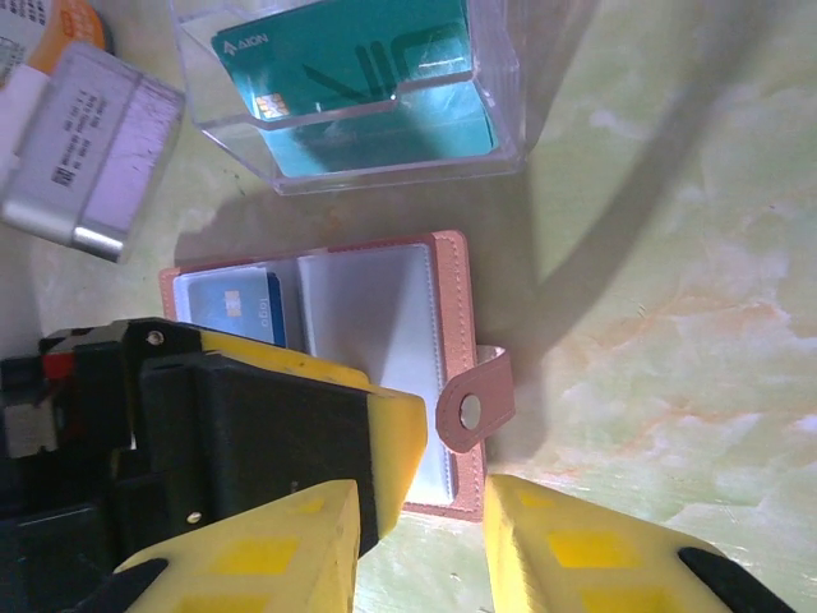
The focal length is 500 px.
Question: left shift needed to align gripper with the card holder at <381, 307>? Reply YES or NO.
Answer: YES

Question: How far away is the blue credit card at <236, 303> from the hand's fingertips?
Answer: 0.146 metres

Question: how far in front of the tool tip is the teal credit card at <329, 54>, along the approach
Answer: 0.103 metres

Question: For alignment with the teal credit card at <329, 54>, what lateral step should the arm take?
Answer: left by 0.027 metres

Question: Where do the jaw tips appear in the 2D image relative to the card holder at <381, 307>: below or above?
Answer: below

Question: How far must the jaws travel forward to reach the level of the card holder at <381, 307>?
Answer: 0.099 metres

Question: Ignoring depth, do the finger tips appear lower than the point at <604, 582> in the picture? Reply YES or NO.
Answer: NO

